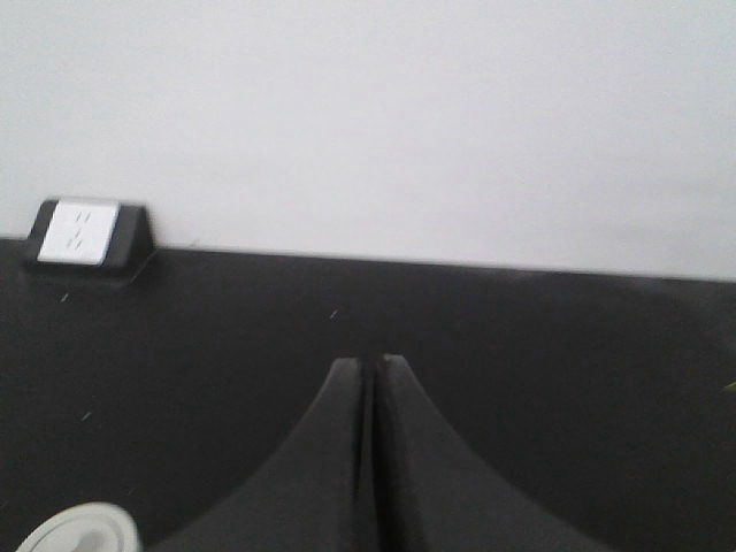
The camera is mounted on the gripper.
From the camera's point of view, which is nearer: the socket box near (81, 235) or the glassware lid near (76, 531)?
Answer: That's the glassware lid.
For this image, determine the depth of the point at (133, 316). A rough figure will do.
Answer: Approximately 27 inches.
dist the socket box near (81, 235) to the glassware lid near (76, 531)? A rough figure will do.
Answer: I'd say 19 inches.
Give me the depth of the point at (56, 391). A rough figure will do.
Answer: Somewhere near 23 inches.
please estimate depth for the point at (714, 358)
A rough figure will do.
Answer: I'd say 27 inches.
